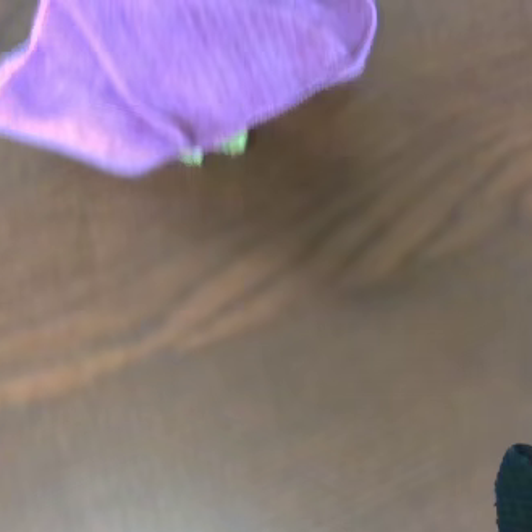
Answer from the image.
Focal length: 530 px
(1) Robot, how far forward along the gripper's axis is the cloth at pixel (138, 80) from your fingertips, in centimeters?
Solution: roughly 22.9 centimeters
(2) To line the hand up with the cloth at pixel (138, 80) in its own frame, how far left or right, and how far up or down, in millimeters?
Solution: left by 56 millimeters, then up by 57 millimeters
